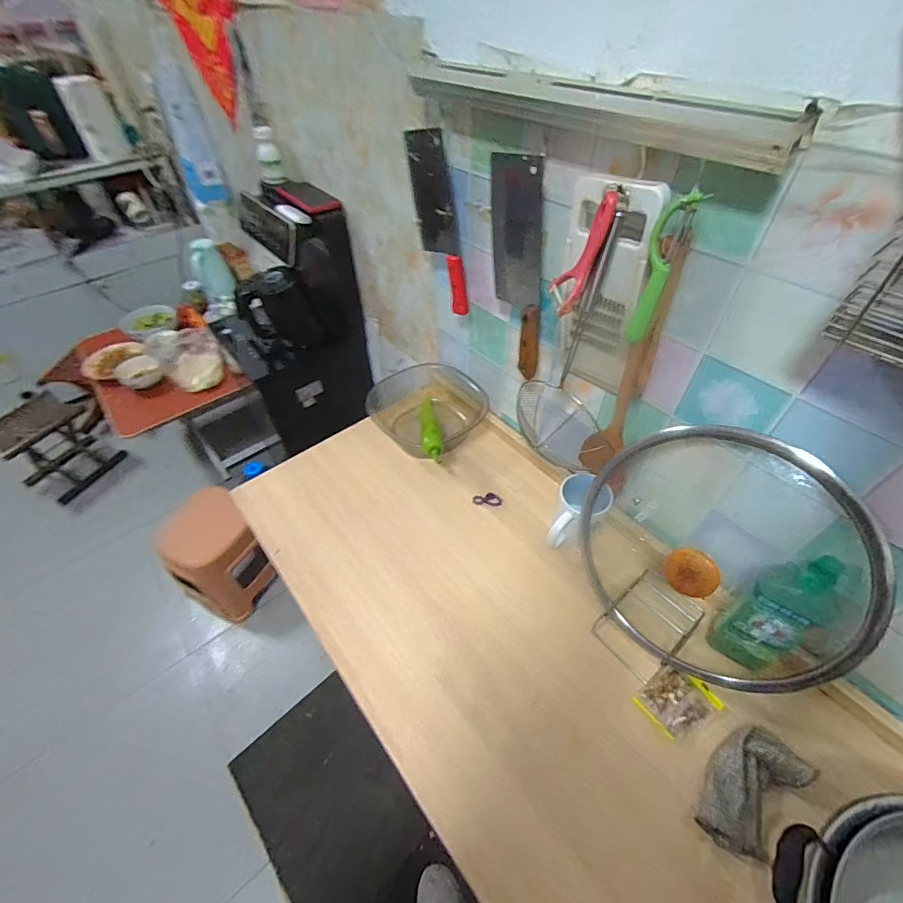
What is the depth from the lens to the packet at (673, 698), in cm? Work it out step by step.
Edges: (652, 676), (700, 722)
Real size parallel to the image plane ≈ 8.8 cm
Apparent size = √((700 − 652)² + (722 − 676)²) = 66 px
Focal length ≈ 430 px
Distance = focal length × real size ÷ apparent size = 430 × 8.8 ÷ 66 = 57.3 cm
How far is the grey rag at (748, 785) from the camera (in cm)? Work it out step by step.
Edges: (781, 740), (717, 844)
Real size parallel to the image plane ≈ 14.0 cm
Apparent size = √((781 − 717)² + (844 − 740)²) = 122 px
Distance = focal length × real size ÷ apparent size = 430 × 14.0 ÷ 122 = 49.3 cm
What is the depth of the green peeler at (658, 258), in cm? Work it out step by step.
Edges: (697, 187), (625, 340)
Real size parallel to the image plane ≈ 17.7 cm
Apparent size = √((697 − 625)² + (340 − 187)²) = 169 px
Distance = focal length × real size ÷ apparent size = 430 × 17.7 ÷ 169 = 45.0 cm
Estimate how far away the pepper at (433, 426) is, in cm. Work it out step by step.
Edges: (427, 398), (435, 461)
Real size parallel to the image plane ≈ 12.3 cm
Apparent size = √((435 − 427)² + (461 − 398)²) = 64 px
Distance = focal length × real size ÷ apparent size = 430 × 12.3 ÷ 64 = 82.6 cm
